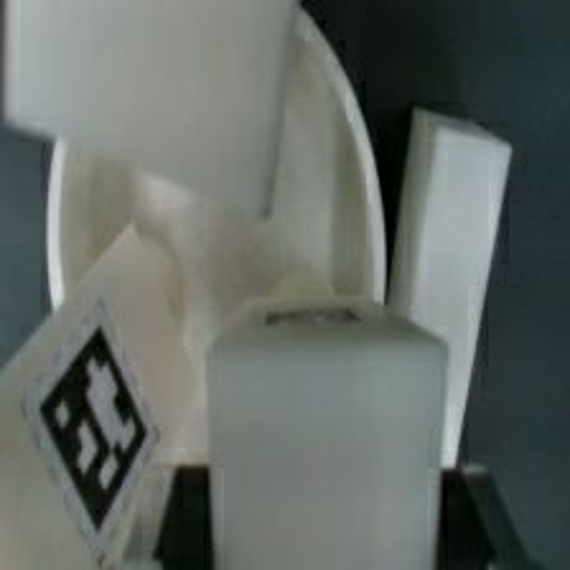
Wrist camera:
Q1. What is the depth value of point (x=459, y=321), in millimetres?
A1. Around 119 mm

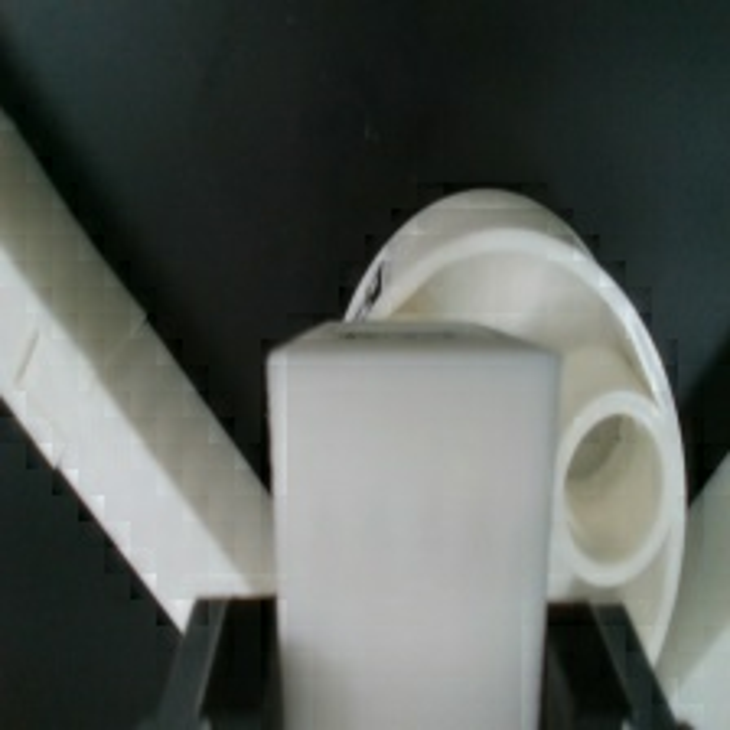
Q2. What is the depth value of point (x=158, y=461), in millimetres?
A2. Around 145 mm

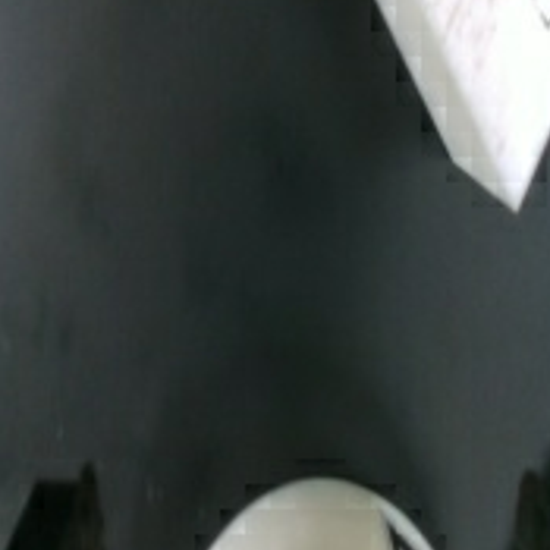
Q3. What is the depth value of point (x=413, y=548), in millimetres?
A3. Around 148 mm

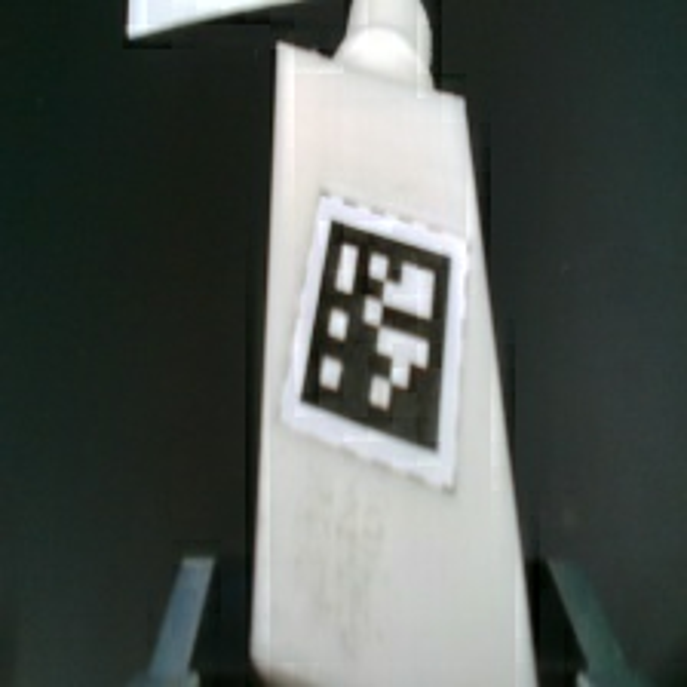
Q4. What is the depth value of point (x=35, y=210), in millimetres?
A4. Around 220 mm

